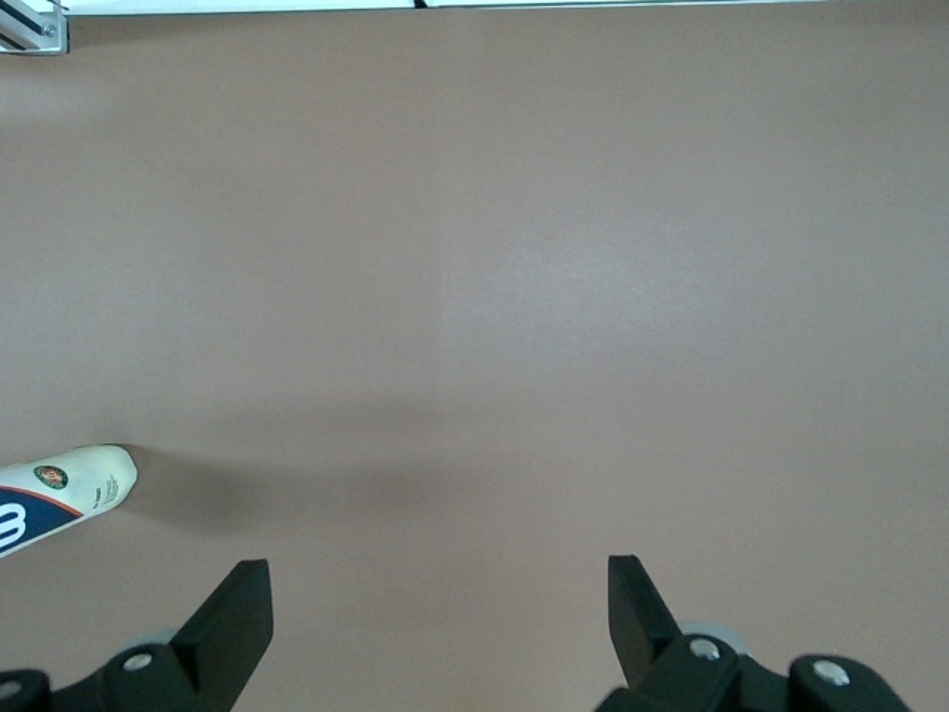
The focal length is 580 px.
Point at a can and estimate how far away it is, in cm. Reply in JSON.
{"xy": [67, 487], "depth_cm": 50.4}
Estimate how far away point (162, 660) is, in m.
0.104
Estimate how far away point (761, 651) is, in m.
0.628
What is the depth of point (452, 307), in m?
0.620
